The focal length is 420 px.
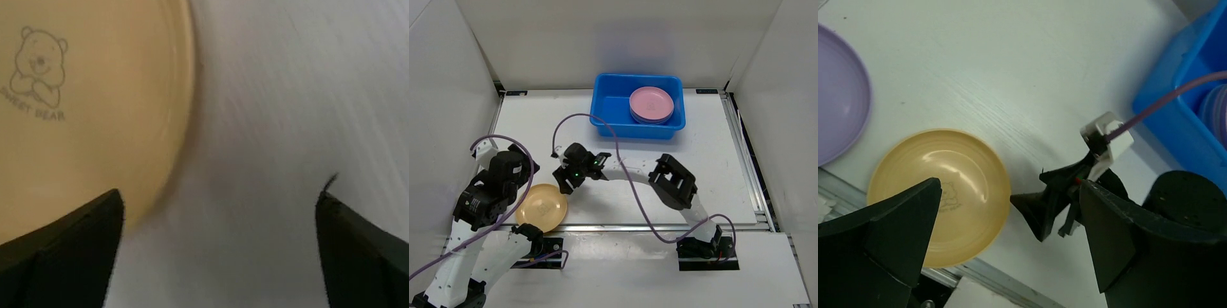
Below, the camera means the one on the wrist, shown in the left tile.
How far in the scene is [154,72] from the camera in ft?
0.616

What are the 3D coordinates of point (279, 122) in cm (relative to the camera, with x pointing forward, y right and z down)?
(17.2, 3.2, -1.3)

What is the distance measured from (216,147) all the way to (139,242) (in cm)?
6.5

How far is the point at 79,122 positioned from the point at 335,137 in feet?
0.405

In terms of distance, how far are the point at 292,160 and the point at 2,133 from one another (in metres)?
0.155

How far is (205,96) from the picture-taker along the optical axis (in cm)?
18.3

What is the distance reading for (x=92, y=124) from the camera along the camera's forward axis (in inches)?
8.13

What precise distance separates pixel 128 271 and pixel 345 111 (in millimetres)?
134

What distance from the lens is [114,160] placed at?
0.667ft

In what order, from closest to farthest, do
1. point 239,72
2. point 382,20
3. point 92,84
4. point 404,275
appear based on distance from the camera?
1. point 404,275
2. point 382,20
3. point 239,72
4. point 92,84

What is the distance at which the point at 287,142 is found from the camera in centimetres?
17.2

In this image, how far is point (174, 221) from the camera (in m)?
0.200

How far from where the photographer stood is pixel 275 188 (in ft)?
0.581

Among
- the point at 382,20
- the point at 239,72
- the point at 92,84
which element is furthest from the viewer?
the point at 92,84

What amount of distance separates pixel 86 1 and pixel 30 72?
49mm

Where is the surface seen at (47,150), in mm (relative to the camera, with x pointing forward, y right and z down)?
(219, -80, -2)

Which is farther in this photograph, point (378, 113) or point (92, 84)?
point (92, 84)

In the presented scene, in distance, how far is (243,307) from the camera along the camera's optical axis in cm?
19.2

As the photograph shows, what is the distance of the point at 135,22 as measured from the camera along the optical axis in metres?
0.190

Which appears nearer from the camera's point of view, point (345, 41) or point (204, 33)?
point (345, 41)

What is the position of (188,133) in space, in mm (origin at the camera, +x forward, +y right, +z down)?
(190, -7, -9)

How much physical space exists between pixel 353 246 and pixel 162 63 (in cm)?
12.0

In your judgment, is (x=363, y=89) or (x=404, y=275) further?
(x=363, y=89)
